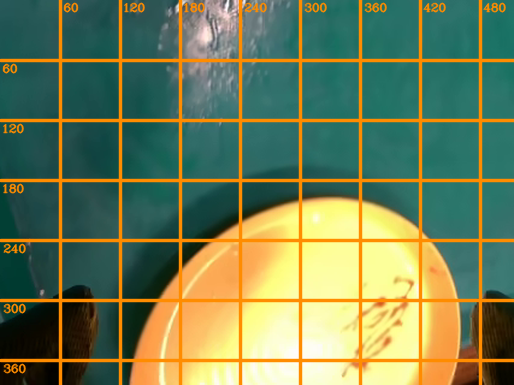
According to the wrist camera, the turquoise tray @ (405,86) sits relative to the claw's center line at 2 cm up.
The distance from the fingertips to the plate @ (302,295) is 12 cm.
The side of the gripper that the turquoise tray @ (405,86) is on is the right.
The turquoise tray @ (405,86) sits 21 cm from the camera.
